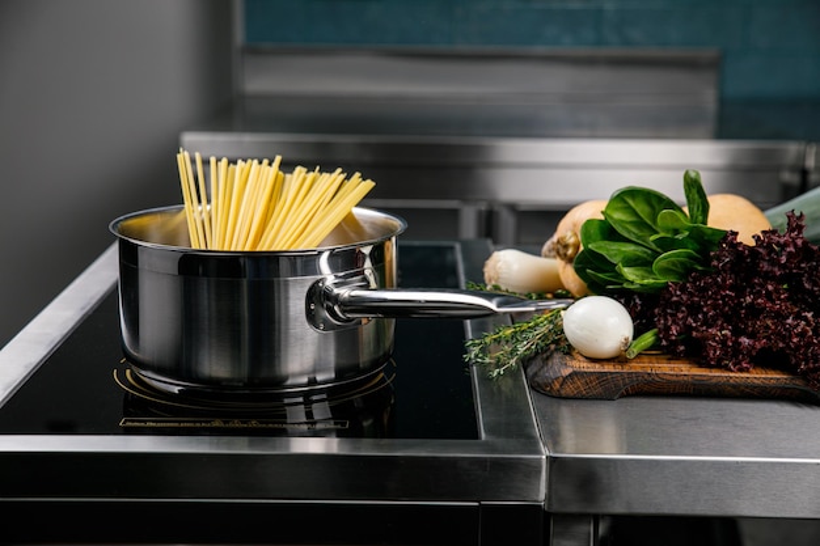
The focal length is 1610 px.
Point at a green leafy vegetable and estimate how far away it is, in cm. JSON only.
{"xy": [647, 240], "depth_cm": 121.3}
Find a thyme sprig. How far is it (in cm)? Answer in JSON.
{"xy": [518, 343], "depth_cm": 119.2}
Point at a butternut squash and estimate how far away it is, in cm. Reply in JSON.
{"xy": [571, 244], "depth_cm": 127.1}
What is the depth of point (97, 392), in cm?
113.8
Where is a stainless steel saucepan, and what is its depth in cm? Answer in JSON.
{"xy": [271, 305], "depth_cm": 108.3}
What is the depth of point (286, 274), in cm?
108.2
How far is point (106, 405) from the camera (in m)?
1.114
